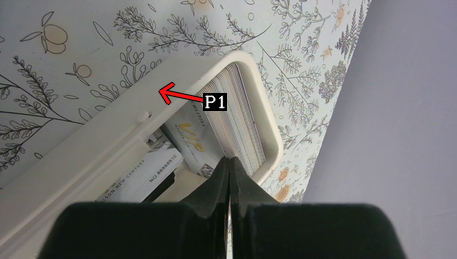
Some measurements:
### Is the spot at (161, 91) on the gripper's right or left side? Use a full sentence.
To bring the tool in line with the spot at (161, 91), nudge it left.

